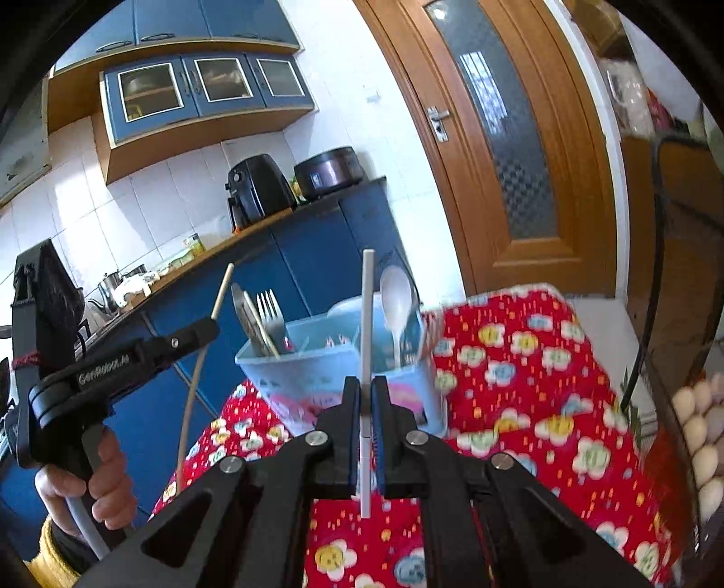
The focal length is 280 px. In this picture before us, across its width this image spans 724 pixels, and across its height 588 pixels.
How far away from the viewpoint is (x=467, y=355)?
35.1cm

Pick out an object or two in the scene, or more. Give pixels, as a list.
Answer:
- white chopstick [366, 316]

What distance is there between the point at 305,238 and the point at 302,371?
0.78 m

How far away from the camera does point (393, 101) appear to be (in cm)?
104.1

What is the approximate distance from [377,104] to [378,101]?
14mm

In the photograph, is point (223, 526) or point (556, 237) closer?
point (223, 526)

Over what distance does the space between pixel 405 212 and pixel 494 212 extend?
470 mm

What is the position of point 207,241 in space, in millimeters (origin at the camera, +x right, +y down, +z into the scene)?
(-704, -327, 1084)

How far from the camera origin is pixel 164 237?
3.023 feet

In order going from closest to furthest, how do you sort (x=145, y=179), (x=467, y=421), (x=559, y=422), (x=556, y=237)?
1. (x=559, y=422)
2. (x=467, y=421)
3. (x=145, y=179)
4. (x=556, y=237)

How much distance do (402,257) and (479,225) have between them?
1.495 feet

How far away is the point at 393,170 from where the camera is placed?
1272 millimetres

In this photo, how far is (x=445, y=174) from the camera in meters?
1.16

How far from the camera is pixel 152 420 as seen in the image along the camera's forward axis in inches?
19.76

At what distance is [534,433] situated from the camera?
0.651 ft

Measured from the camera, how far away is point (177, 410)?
564 mm

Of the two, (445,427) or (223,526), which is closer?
(223,526)

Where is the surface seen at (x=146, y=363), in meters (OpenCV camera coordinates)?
(-0.115, 0.026, 0.113)
